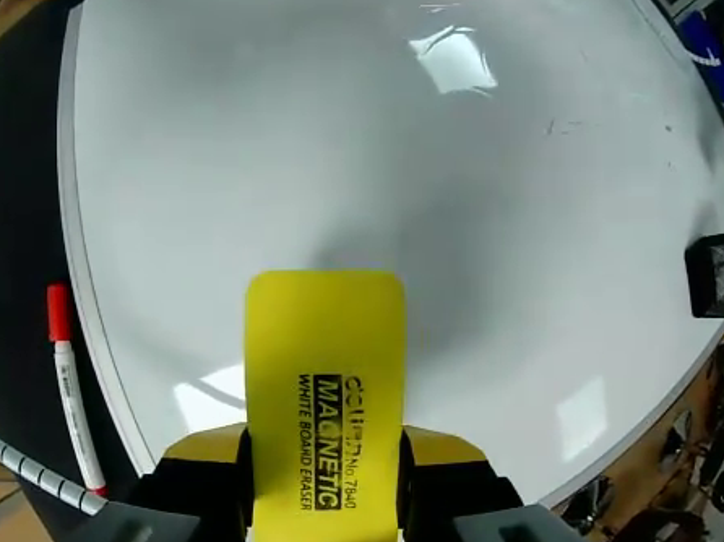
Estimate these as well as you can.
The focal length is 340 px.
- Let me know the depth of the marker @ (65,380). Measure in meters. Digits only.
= 0.150
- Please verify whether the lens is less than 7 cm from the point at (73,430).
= No.
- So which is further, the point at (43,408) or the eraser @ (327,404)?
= point at (43,408)
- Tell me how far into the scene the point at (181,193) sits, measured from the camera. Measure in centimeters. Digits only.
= 17.4
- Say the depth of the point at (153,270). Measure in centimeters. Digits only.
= 16.8
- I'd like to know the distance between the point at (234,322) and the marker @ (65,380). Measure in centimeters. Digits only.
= 13.0
